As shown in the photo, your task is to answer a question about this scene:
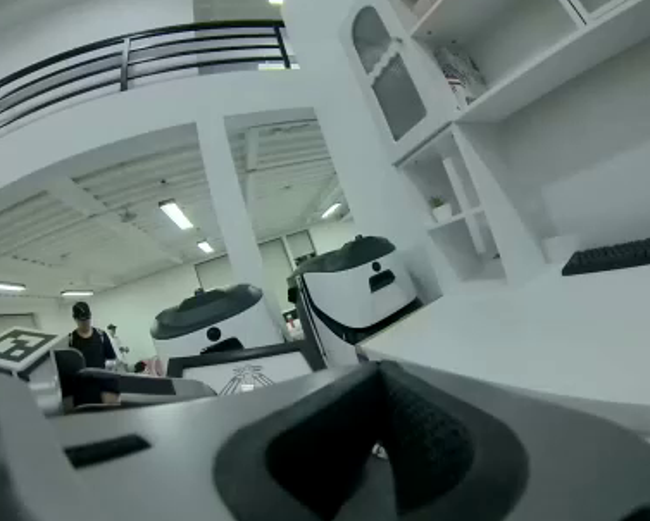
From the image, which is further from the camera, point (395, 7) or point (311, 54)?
point (311, 54)

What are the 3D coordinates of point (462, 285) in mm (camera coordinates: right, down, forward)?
(476, 95, 826)

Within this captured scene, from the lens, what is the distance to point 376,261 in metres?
1.283

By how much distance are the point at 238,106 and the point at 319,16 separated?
37.86 inches

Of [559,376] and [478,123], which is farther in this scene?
[478,123]

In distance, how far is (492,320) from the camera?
0.496 m

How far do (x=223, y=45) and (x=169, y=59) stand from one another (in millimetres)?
557

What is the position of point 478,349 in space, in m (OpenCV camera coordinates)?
(0.274, 0.170, 0.416)

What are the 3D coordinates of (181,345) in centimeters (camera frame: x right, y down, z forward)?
(-55.0, 32.6, 95.8)

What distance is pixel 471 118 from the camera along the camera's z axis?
58.4cm

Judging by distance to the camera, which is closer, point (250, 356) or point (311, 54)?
point (250, 356)

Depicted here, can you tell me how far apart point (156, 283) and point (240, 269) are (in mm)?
5058

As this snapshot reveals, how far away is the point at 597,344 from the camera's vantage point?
0.780ft

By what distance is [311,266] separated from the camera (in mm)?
1365

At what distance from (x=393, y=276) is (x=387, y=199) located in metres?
0.517

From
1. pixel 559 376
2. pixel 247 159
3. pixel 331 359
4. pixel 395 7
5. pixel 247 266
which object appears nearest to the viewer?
pixel 559 376

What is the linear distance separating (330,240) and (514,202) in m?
4.543

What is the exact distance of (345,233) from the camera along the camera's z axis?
5.029 meters

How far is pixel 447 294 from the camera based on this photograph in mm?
836

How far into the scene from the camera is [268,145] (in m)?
2.952

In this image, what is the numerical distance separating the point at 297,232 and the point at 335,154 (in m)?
3.295

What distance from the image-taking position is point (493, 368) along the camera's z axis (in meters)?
0.339

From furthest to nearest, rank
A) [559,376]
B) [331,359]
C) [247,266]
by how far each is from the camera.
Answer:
1. [247,266]
2. [331,359]
3. [559,376]
